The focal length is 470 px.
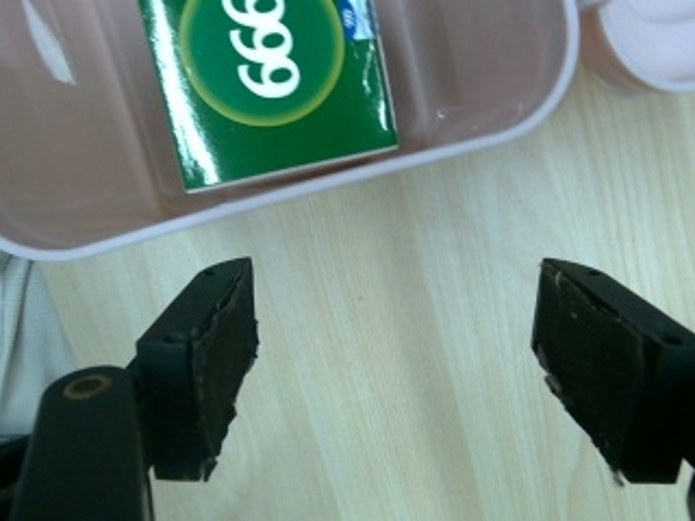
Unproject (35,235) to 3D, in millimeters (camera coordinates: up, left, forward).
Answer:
(6, 77, 117)

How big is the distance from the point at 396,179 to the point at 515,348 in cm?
11.5

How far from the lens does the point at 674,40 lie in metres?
0.141

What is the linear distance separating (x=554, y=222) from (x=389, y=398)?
0.131 meters

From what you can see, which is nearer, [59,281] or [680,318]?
[59,281]

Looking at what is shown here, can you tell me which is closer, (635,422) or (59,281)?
(635,422)

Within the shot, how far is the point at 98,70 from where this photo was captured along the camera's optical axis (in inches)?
8.73

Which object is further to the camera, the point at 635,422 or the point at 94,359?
the point at 94,359

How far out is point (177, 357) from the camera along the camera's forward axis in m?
0.067

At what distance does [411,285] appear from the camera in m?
0.253

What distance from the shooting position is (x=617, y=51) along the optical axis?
0.407 feet

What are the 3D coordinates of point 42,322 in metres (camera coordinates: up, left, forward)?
(-0.041, 0.200, 0.310)

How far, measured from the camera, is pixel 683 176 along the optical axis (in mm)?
255

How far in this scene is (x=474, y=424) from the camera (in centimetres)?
26.6

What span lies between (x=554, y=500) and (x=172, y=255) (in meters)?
0.259

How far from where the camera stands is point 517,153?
9.72 inches
